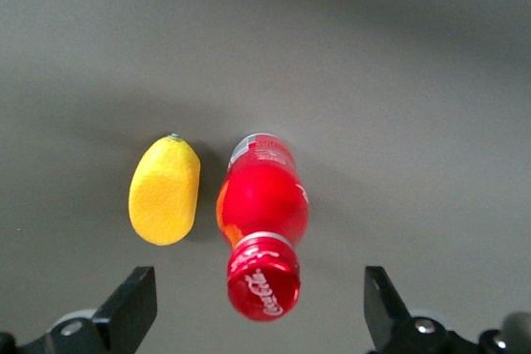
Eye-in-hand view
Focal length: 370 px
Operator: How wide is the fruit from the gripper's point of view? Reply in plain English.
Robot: The physical width of the fruit comes out to 4.7 centimeters.
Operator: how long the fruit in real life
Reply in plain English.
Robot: The longest side of the fruit is approximately 8.0 centimeters.
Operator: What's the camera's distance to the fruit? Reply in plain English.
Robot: The distance from the camera to the fruit is 25.6 centimeters.
